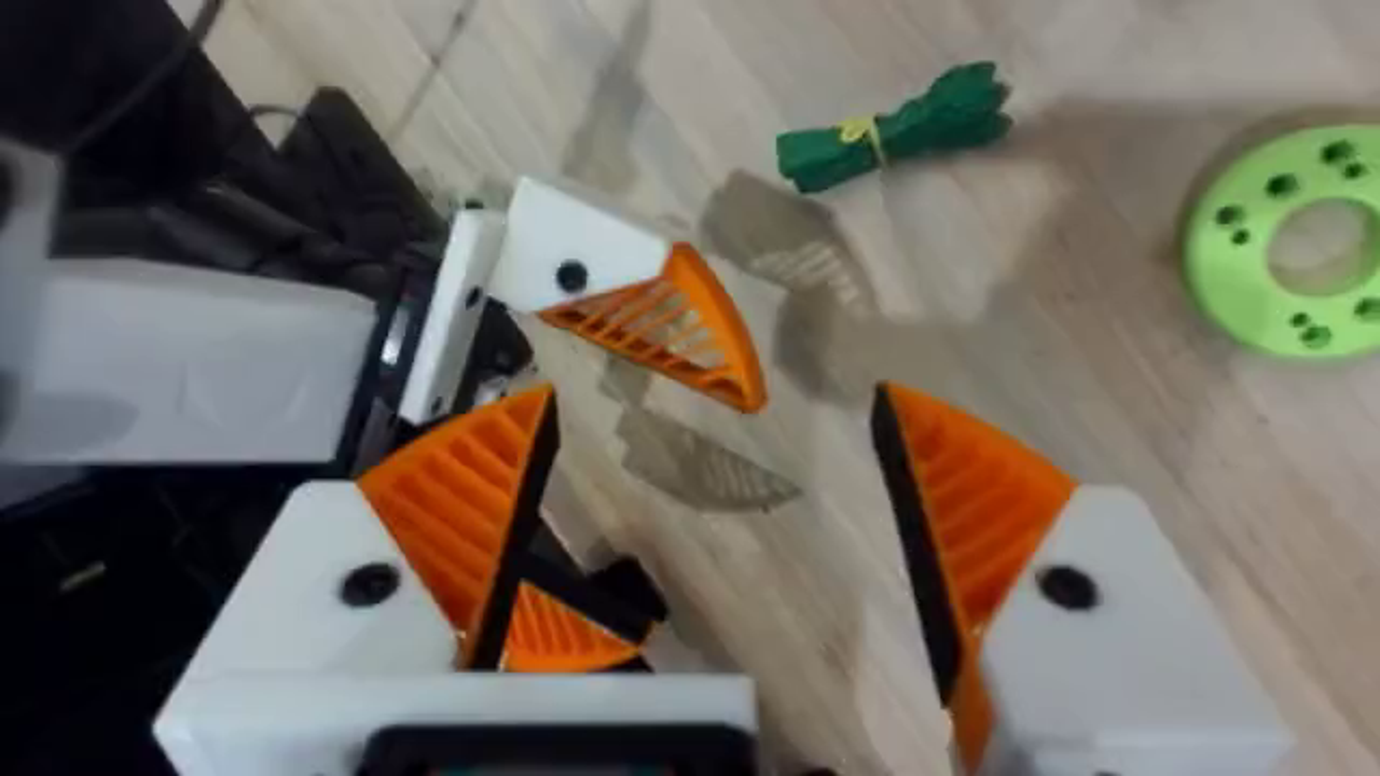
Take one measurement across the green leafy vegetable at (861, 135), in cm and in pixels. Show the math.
True size: about 9.9 cm
Edge pixels: (777, 159), (1008, 95)
Size in pixels = sqrt((1008 - 777)^2 + (159 - 95)^2) = 240 px
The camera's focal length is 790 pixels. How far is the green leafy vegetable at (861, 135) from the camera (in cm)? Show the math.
Distance = focal length * true size / size in pixels = 790 * 9.9 / 240 = 32.6 cm
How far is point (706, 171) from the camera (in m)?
0.397
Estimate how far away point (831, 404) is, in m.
0.407
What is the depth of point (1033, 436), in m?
0.374
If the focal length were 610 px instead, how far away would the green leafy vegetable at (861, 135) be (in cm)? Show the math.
Distance = focal length * true size / size in pixels = 610 * 9.9 / 240 = 25.2 cm
